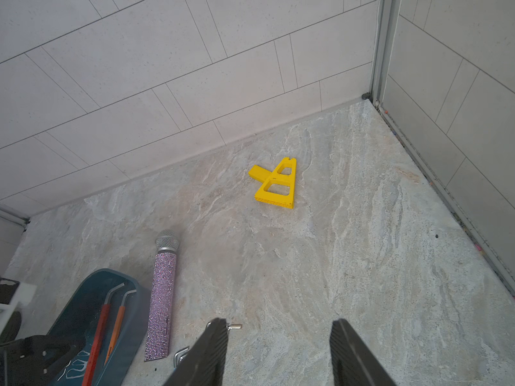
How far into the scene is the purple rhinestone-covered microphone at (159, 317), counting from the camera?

~41 centimeters

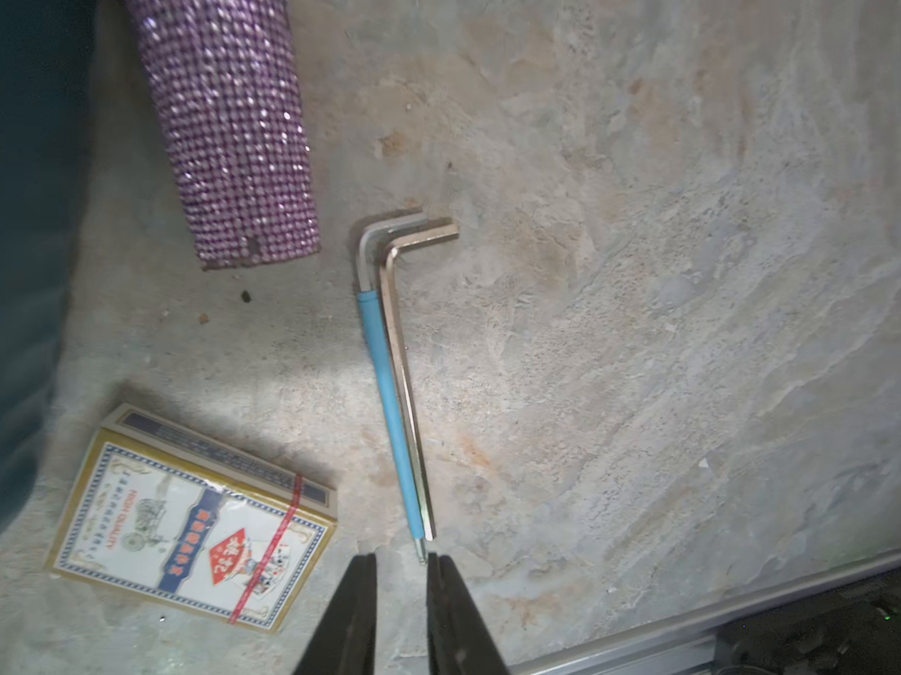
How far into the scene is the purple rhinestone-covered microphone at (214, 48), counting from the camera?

~9 centimeters

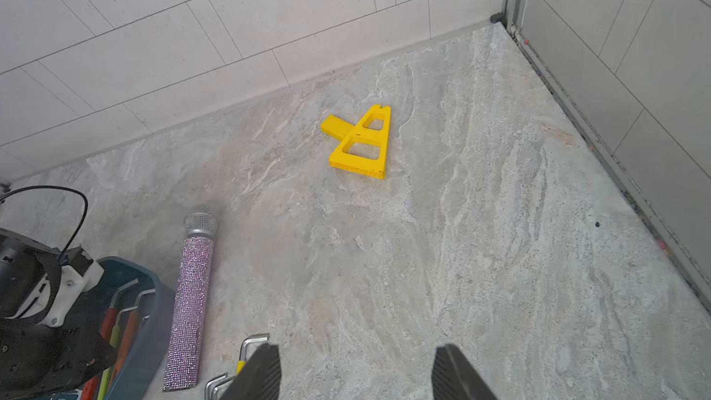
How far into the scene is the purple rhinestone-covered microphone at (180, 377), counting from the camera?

~39 centimeters

